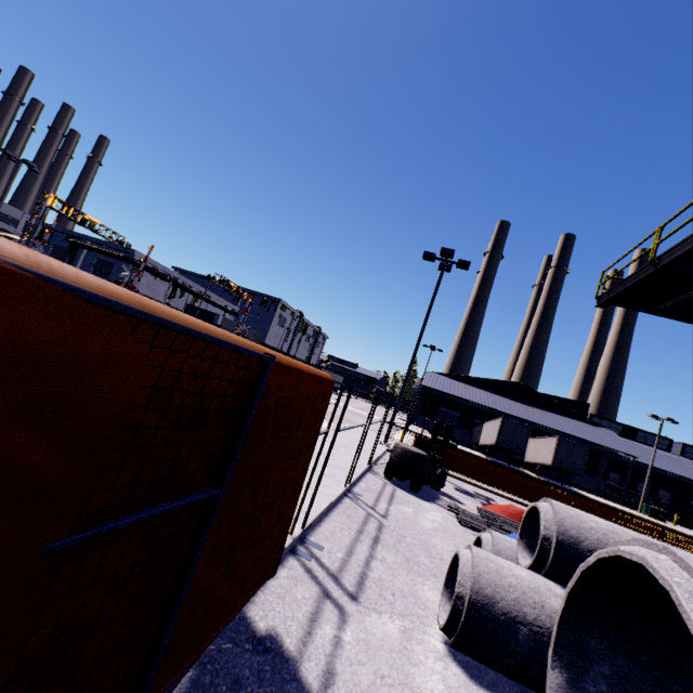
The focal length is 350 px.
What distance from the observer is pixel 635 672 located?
290 centimetres

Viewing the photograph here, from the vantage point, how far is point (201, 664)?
99.8 inches

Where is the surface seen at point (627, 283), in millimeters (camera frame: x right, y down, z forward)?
(8103, -1827, 9992)

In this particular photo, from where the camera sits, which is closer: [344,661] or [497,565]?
[344,661]

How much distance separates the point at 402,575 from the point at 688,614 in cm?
369

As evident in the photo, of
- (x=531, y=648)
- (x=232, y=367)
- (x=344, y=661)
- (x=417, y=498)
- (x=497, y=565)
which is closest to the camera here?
(x=232, y=367)

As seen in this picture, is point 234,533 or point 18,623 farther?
point 234,533

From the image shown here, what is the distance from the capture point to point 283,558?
4.29 metres

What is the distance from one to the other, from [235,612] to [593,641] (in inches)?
120

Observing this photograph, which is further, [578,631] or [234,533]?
[578,631]

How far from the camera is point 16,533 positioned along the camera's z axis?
0.82 m

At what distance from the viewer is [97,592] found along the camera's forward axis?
1154 mm

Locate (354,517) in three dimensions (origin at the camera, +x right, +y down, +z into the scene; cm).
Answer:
(15, 320, 651)

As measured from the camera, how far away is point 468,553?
4.09m

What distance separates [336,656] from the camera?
10.0 feet

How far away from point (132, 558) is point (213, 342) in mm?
846

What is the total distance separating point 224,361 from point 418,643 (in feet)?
12.9

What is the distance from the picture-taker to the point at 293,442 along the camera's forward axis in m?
2.77

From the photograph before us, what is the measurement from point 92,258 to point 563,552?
69639 millimetres

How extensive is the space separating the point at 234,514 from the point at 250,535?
1.64ft

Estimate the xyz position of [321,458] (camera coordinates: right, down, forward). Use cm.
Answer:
(-70, 308, 951)

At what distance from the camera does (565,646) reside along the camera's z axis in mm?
3023

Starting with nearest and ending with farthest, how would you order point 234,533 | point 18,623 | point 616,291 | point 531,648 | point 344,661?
point 18,623 → point 234,533 → point 344,661 → point 531,648 → point 616,291
